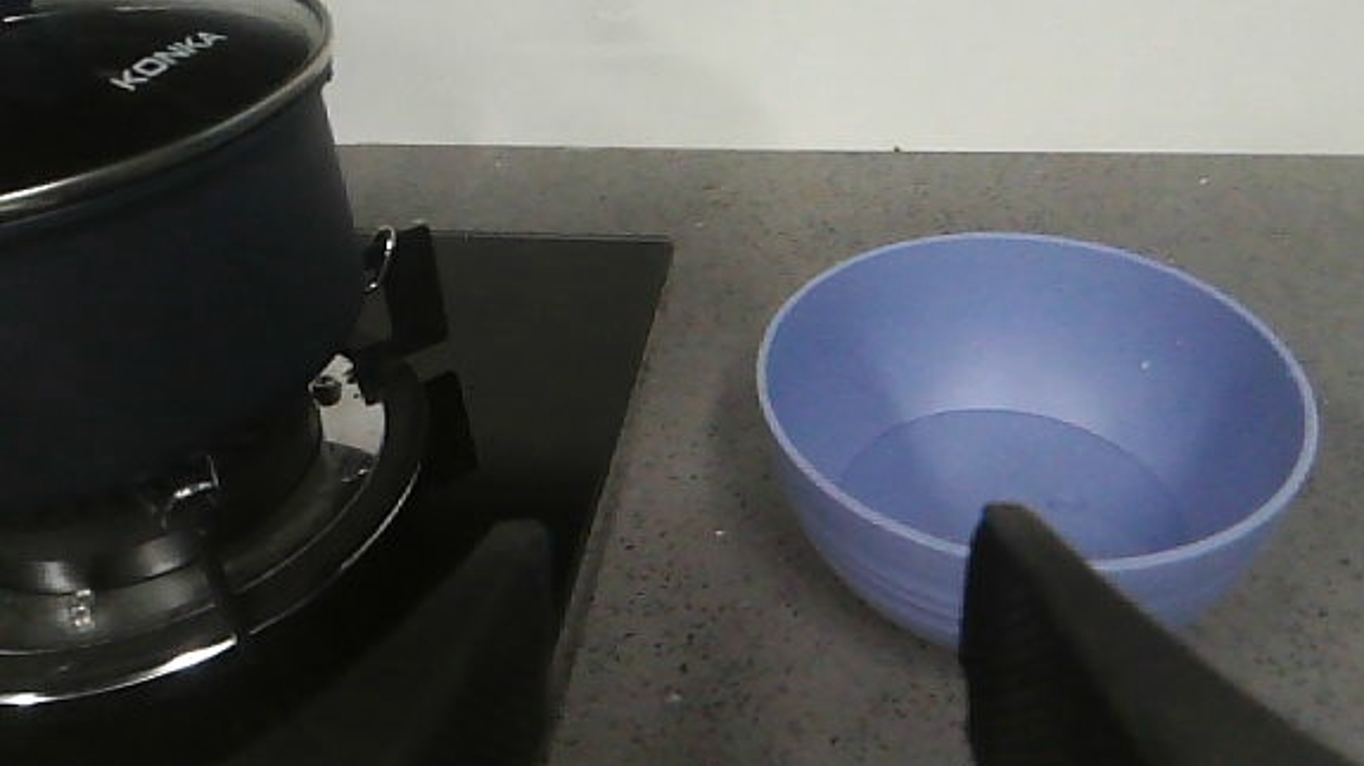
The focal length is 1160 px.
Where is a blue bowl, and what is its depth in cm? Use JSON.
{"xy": [1037, 423], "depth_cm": 39.8}
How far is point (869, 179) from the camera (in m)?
0.580
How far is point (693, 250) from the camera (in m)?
0.528
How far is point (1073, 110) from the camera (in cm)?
60.9
